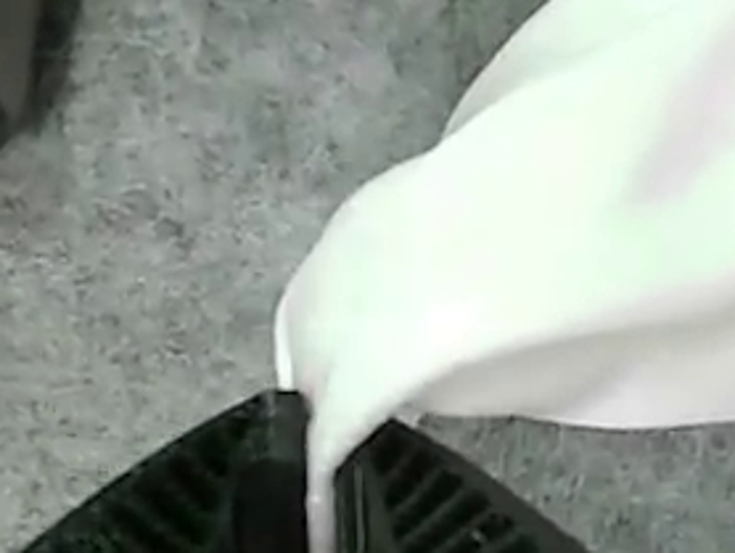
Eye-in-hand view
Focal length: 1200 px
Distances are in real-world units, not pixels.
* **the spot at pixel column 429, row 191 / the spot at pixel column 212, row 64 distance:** 3.6 cm
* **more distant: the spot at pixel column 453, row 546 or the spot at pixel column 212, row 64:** the spot at pixel column 212, row 64
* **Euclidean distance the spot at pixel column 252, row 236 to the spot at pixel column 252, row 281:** 0.6 cm
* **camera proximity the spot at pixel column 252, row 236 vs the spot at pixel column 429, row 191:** the spot at pixel column 429, row 191
